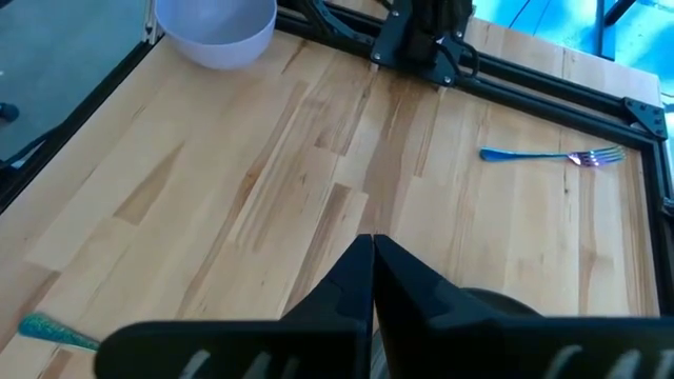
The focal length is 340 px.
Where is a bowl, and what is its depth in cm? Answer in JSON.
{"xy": [218, 31], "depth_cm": 47.8}
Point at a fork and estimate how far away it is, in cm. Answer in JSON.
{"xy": [591, 158], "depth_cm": 49.2}
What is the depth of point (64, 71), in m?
0.95
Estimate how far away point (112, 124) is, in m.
0.42
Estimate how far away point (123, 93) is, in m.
0.45
